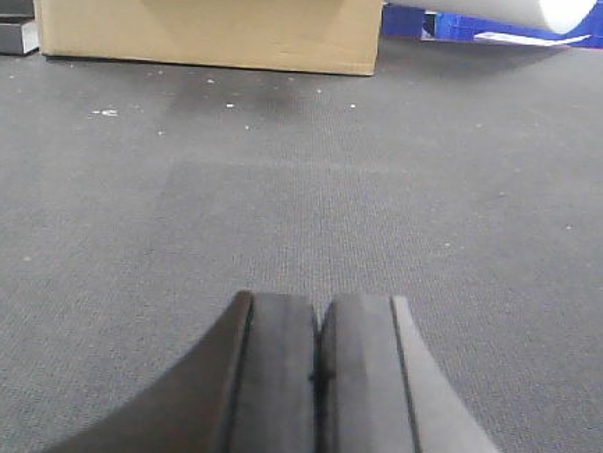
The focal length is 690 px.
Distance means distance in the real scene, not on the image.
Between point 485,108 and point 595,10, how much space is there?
2.833 ft

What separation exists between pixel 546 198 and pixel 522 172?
63mm

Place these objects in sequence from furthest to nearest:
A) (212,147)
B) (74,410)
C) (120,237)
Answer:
1. (212,147)
2. (120,237)
3. (74,410)

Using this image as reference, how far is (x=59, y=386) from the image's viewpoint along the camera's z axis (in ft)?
1.040

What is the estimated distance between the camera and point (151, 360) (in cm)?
33.9

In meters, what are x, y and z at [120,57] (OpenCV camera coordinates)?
(-0.235, -0.220, 0.891)

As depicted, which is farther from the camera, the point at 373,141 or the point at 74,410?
the point at 373,141

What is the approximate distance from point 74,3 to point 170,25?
0.390 feet

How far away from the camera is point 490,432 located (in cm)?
27.3

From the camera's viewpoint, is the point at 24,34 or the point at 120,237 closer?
the point at 120,237

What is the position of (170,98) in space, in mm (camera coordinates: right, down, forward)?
(-147, -144, 770)

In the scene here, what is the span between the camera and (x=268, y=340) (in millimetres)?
99

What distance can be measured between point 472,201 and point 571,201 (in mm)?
87

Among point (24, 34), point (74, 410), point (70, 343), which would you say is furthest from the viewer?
point (24, 34)

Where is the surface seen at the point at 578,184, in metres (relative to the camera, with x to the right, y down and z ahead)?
(0.246, -0.038, 0.613)

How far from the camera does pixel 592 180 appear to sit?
0.628 m

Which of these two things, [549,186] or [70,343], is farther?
[549,186]

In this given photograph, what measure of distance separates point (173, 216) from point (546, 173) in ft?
1.150

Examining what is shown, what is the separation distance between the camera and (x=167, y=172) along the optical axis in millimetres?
568

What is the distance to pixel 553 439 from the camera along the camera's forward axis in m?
0.310

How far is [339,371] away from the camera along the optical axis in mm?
91

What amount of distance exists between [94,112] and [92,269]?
1.088ft

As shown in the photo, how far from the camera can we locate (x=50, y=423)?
0.969ft
